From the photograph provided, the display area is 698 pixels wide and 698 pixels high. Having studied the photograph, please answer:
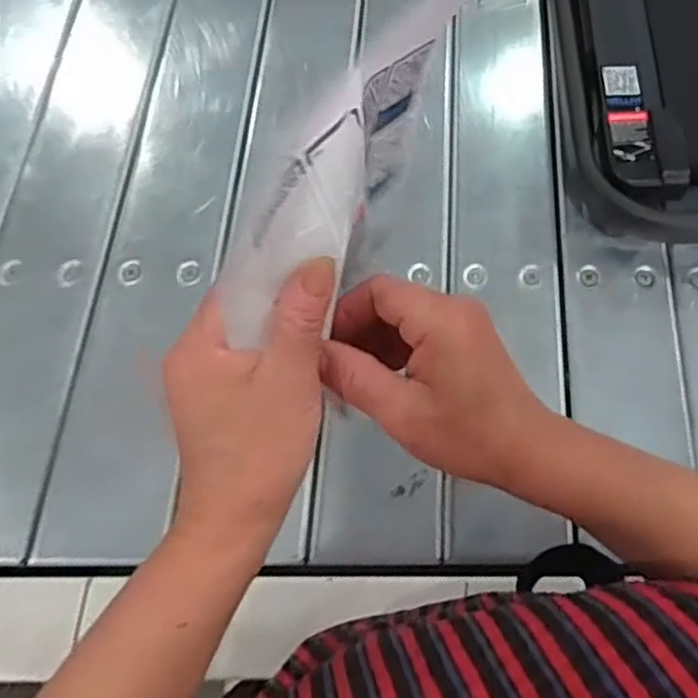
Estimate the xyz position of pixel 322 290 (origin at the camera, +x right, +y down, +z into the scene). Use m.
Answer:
(-0.009, -0.026, 0.303)

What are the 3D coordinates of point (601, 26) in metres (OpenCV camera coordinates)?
(0.242, -0.309, 0.611)

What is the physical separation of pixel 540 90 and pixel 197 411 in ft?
1.76

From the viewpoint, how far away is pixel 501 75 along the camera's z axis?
68.5 centimetres

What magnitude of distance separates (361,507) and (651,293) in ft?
0.99

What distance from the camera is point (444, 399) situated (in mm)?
302

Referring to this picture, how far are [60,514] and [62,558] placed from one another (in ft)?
0.10

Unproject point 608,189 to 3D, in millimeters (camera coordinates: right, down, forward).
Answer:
(223, -136, 567)

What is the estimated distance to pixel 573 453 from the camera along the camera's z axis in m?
0.31

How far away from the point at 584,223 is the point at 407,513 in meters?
0.29

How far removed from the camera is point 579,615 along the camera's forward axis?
274mm

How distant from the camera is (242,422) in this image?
29.8cm

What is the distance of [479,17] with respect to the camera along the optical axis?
713 mm

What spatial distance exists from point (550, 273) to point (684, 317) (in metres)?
0.12

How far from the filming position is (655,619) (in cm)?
25.4

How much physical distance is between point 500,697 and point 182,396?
15.8 cm

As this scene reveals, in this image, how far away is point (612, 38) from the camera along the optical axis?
1.979ft

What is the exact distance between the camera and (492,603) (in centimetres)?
31.0
